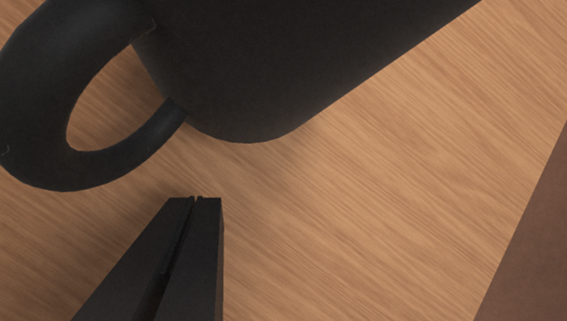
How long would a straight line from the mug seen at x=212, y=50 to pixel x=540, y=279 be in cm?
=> 124.8
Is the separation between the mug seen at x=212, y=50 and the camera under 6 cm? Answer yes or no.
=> yes
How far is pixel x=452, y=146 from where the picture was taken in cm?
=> 16.1
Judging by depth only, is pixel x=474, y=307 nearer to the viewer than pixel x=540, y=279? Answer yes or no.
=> yes
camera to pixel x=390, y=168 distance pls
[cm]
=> 15.1
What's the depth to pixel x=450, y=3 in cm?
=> 3.5
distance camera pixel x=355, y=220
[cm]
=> 14.4
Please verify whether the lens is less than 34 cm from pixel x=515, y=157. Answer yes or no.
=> yes
